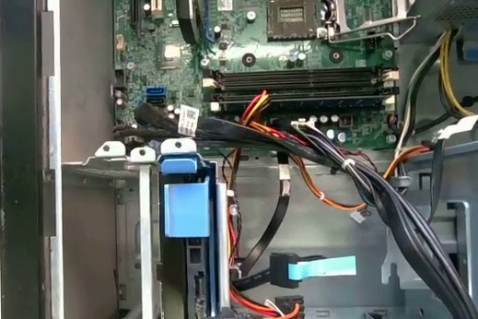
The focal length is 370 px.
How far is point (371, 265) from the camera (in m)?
0.324
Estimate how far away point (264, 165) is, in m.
0.328
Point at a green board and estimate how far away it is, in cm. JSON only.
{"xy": [238, 0], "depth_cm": 32.1}
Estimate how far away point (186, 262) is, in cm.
18.2
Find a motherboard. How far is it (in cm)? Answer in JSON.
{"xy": [211, 34], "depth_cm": 31.8}
